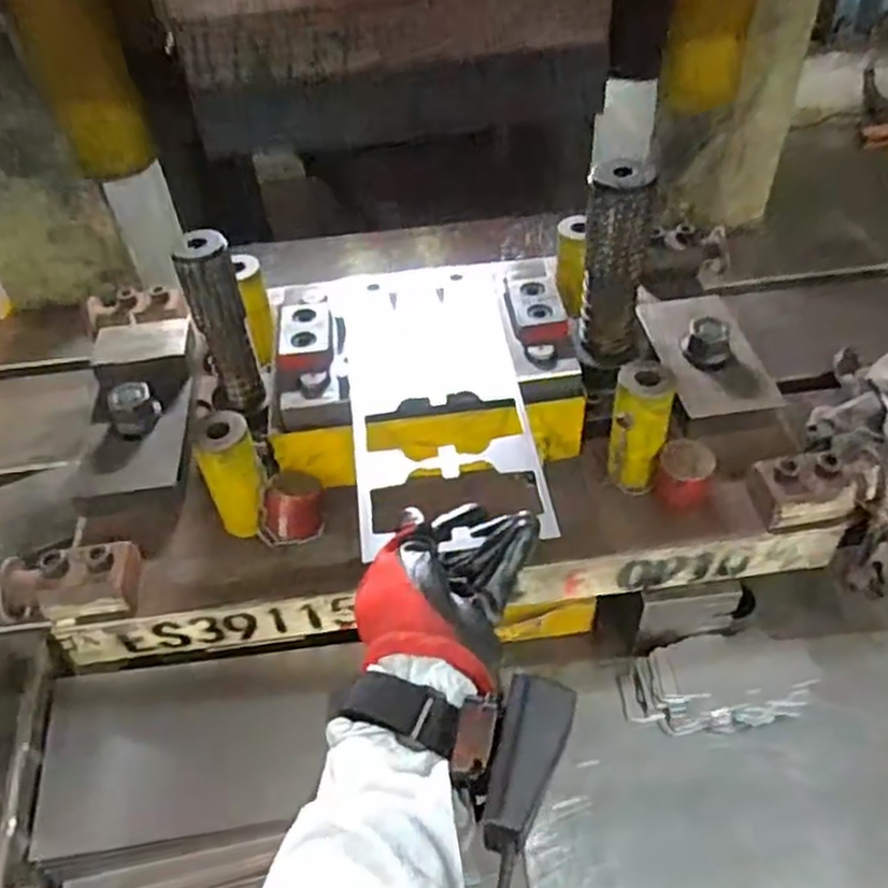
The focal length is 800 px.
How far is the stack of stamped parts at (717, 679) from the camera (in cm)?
61.6
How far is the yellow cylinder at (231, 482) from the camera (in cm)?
57.0
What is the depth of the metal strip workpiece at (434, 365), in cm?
58.3
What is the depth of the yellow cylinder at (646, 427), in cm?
58.0
